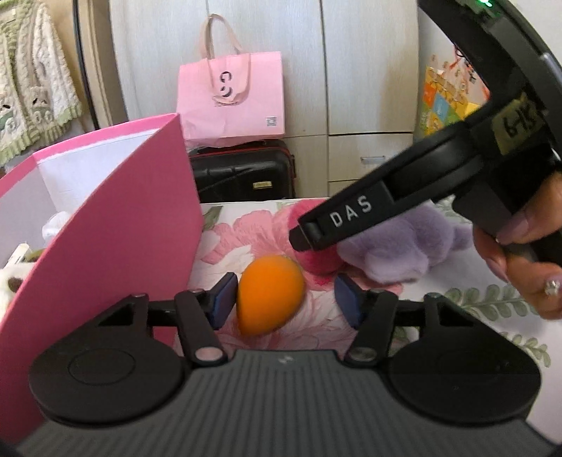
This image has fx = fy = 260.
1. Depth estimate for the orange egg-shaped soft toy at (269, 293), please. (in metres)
0.14 m
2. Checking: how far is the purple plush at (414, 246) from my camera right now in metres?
0.16 m
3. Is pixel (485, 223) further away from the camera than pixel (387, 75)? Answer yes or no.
no
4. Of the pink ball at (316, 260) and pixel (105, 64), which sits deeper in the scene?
pixel (105, 64)
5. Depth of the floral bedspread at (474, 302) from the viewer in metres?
0.15 m
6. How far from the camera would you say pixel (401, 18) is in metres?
0.63 m
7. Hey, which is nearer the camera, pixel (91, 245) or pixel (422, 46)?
pixel (91, 245)
